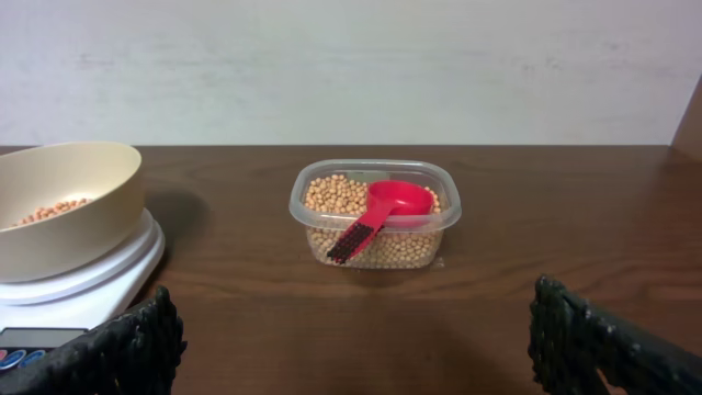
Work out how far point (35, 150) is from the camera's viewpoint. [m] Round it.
0.36
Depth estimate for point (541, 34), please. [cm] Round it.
53
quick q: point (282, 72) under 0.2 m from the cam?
No
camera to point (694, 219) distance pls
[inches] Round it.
17
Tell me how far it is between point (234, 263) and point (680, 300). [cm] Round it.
42
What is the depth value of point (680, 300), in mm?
315
